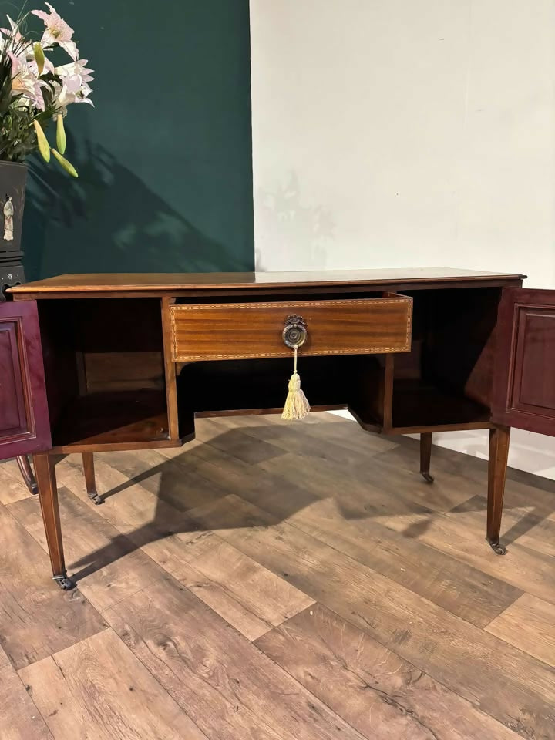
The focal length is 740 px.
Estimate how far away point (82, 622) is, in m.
1.643
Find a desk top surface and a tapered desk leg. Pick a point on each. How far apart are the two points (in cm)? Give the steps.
Desk top surface: pixel (252, 279), depth: about 177.0 cm
Tapered desk leg: pixel (52, 517), depth: about 172.4 cm
Difference in the image plane: about 72.9 cm
Depth difference = 177.0 - 172.4 = 4.6 cm
Distance = sqrt(difference in the image plane^2 + depth difference^2) = sqrt(72.9^2 + 4.6^2) = 73.0 cm
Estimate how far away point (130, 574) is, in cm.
180.7
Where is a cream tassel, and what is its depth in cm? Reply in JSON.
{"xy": [295, 398], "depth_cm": 168.9}
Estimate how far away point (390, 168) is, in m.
2.652
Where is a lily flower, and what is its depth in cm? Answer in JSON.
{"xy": [25, 82], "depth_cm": 174.8}
